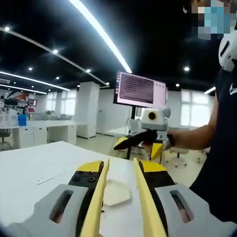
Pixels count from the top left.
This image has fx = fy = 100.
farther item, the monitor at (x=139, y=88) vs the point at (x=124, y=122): The point at (x=124, y=122).
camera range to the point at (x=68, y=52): 2.4 meters.
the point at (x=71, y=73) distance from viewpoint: 4.0 meters.
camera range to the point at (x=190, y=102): 4.0 meters.
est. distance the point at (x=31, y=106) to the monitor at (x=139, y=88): 5.1 meters.
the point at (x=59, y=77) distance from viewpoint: 4.2 meters.
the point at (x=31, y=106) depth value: 3.7 meters.
